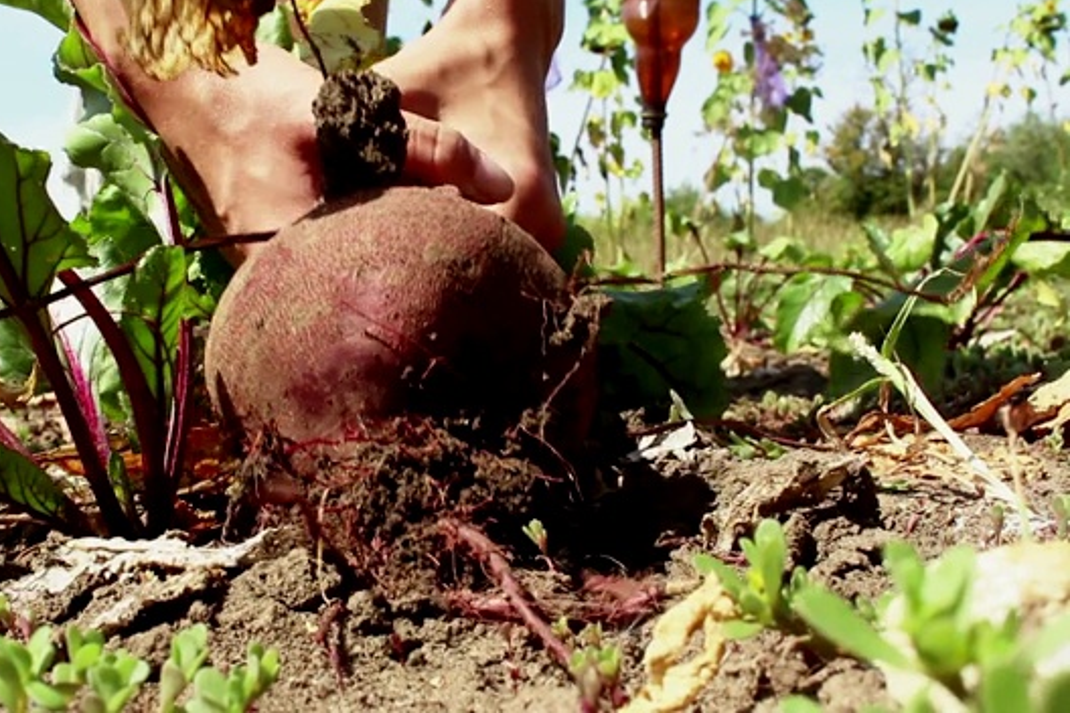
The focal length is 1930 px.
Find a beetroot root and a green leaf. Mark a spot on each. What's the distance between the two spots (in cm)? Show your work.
Beetroot root: pixel (396, 321), depth ≈ 63.5 cm
Green leaf: pixel (159, 314), depth ≈ 68.9 cm
Difference in the image plane ≈ 8.5 cm
Depth difference = 68.9 - 63.5 = 5.4 cm
Straight-line distance = √(difference in the image plane² + depth difference²) = √(8.5² + 5.4²) = 10.1 cm
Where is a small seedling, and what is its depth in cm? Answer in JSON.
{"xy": [760, 582], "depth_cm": 48.0}
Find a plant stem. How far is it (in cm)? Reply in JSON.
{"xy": [130, 383], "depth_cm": 68.6}
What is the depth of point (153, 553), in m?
0.632
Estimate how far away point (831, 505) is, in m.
0.641
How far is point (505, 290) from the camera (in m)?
0.649
